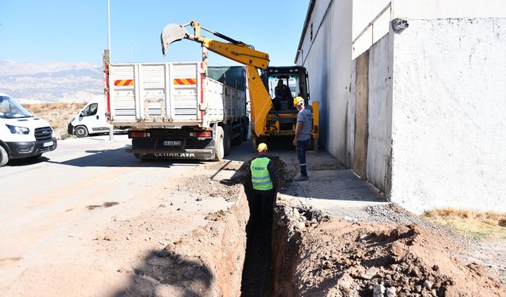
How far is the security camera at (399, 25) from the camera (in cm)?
593.4
